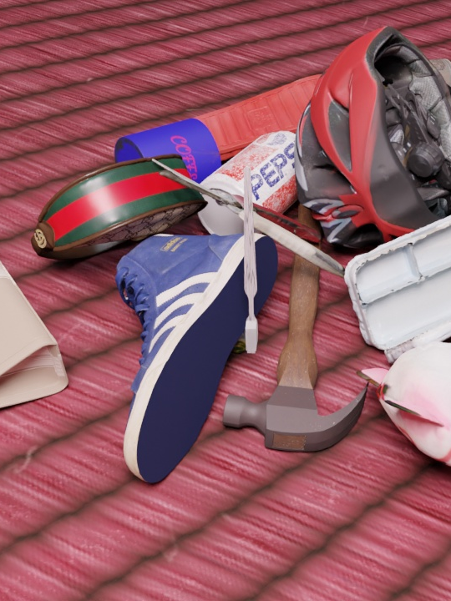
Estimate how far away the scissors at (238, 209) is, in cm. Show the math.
Edges: (154, 158), (344, 270)
Physical size parallel to the image plane ≈ 20.0 cm
Size in pixels = √((344 − 154)² + (270 − 158)²) = 221 px
Focal length ≈ 770 px
Distance = focal length × physical size / size in pixels = 770 × 20.0 / 221 = 69.7 cm
